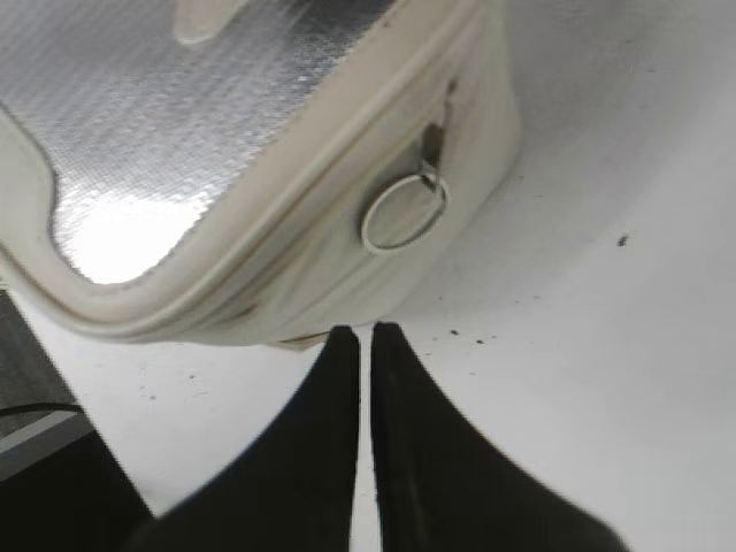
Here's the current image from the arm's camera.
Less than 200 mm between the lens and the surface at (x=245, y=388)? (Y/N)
N.

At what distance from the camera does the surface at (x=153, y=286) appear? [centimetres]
13.4 cm.

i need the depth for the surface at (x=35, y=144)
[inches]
6.3 in.

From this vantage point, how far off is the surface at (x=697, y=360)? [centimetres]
20.9 cm.

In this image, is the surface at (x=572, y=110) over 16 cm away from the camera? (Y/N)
Y.

